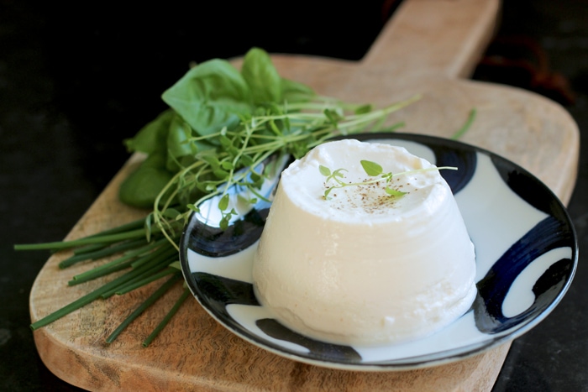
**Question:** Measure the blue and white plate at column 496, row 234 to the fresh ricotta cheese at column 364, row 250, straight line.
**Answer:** It comes to 0.100 metres.

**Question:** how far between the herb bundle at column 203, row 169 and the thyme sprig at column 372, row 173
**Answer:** They're about 0.116 metres apart.

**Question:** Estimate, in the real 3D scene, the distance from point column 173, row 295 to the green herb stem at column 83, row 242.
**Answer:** The distance is about 0.063 metres.

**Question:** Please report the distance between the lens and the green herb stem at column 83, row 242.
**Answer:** I'd say 0.559 metres.

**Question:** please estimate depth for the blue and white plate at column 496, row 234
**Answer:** Approximately 0.533 metres.

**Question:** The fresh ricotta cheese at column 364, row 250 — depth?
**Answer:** Estimated at 0.462 metres.

